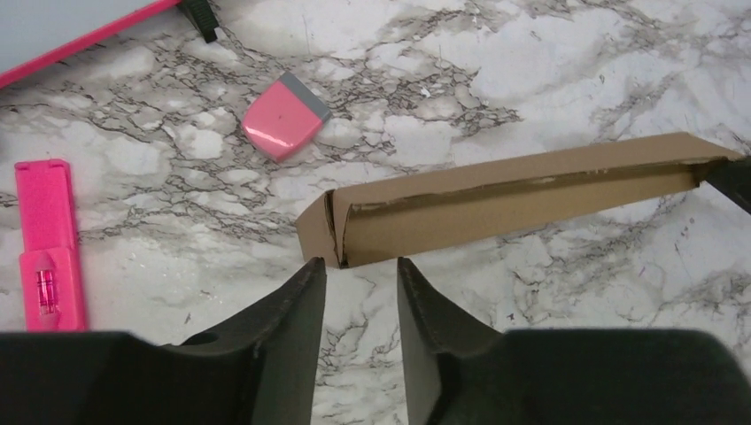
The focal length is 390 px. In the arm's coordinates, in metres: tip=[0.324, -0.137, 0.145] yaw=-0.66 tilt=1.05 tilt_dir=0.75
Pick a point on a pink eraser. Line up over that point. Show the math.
Pink eraser: pixel (288, 114)
Going straight down, the gripper lands at: (352, 266)
Error right in the picture ≈ -0.026 m
Error up in the picture ≈ 0.103 m
Picture right, in the arm's axes = (cos(yaw), sin(yaw)) = (cos(-0.66), sin(-0.66)) = (0.790, -0.613)
Picture up, in the arm's axes = (-sin(yaw), cos(yaw)) = (0.613, 0.790)
Move = error right × picture right + error up × picture up = -0.026 × (0.790, -0.613) + 0.103 × (0.613, 0.790) = (0.043, 0.097) m
New position = tip + move = (0.324, -0.137) + (0.043, 0.097) = (0.367, -0.040) m
Length of the move = √(0.043² + 0.097²) = 0.106 m
Lined up before moving (within 0.02 m)? 0.106 ≥ 0.02, so no
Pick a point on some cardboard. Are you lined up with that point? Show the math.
Cardboard: pixel (374, 221)
Going straight down, the gripper lands at: (352, 266)
Error right in the picture ≈ 0.007 m
Error up in the picture ≈ 0.018 m
Picture right, in the arm's axes = (cos(yaw), sin(yaw)) = (cos(-0.66), sin(-0.66)) = (0.790, -0.613)
Picture up, in the arm's axes = (-sin(yaw), cos(yaw)) = (0.613, 0.790)
Move = error right × picture right + error up × picture up = 0.007 × (0.790, -0.613) + 0.018 × (0.613, 0.790) = (0.017, 0.010) m
New position = tip + move = (0.324, -0.137) + (0.017, 0.010) = (0.341, -0.127) m
Length of the move = √(0.017² + 0.010²) = 0.01972 m
Lined up (within 0.02 m)? 0.01972 < 0.02, so yes
